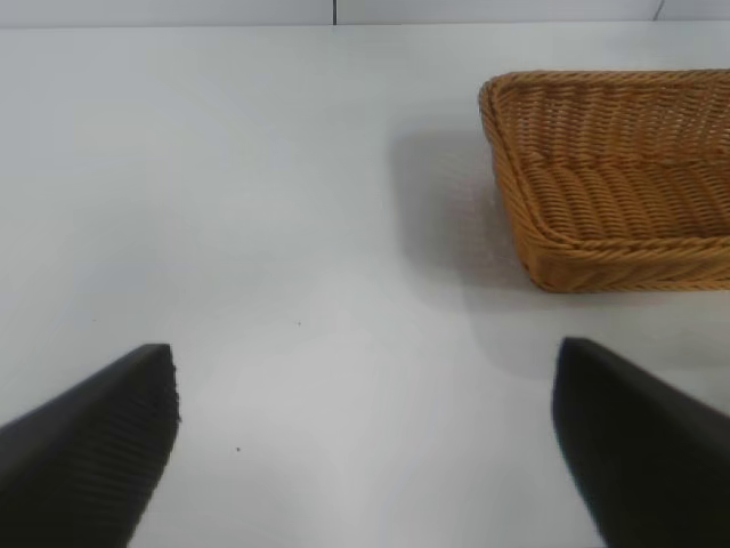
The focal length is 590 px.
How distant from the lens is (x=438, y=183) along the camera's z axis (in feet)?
1.727

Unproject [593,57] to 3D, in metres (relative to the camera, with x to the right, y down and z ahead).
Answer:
(0.248, -0.226, 0.665)

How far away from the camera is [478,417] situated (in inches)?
15.36

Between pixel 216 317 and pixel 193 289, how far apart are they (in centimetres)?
3.2

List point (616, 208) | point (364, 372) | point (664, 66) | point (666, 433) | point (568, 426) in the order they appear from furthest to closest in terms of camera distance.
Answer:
point (664, 66) > point (616, 208) > point (364, 372) > point (568, 426) > point (666, 433)

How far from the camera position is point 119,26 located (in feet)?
2.137

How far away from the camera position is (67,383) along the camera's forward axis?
1.280 feet

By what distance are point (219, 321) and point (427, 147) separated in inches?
10.07

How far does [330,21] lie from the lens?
0.675 meters

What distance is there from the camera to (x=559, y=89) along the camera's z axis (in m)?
0.488

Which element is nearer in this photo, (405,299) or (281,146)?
(405,299)

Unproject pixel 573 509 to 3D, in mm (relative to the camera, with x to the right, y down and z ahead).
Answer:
(121, 151, 357)

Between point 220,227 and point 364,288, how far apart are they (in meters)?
0.130

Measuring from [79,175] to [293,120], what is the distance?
0.643 ft

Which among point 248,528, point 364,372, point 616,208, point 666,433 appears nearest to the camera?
point 666,433

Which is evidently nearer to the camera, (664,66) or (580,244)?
(580,244)

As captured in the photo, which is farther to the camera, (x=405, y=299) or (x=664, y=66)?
(x=664, y=66)

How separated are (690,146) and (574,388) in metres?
0.502

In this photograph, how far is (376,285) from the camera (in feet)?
1.485

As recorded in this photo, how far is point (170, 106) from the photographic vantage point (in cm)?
57.2

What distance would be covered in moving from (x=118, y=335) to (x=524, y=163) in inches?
14.24

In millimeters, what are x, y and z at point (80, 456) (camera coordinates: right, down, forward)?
(-42, 29, 86)

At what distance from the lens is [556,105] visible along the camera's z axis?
0.499 metres
